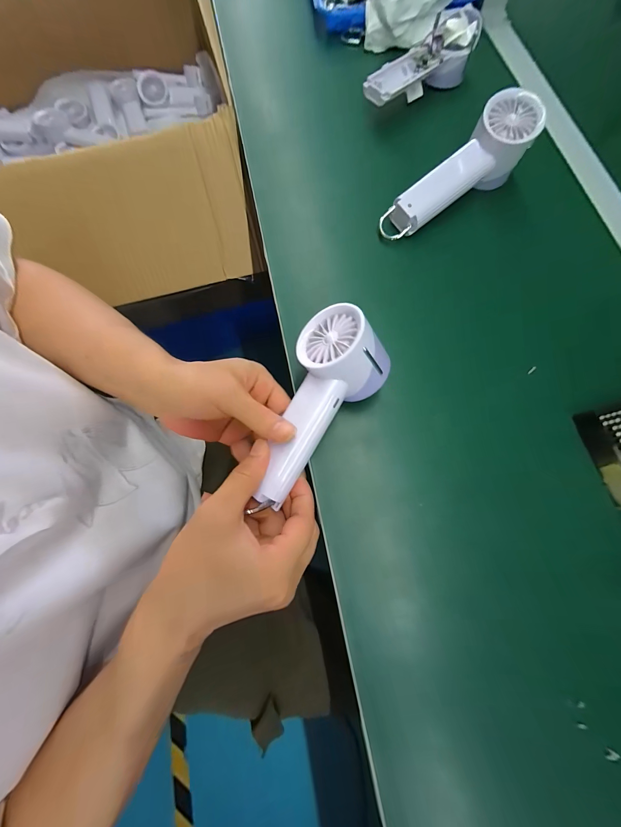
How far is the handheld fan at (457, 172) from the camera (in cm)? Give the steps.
Opposite edges: (534, 93), (395, 240)
Real size ≈ 23.5 cm
Apparent size = √((534 − 395)² + (240 − 93)²) = 202 px
Focal length ≈ 290 px
Depth = focal length × real size / apparent size = 290 × 23.5 / 202 = 33.7 cm
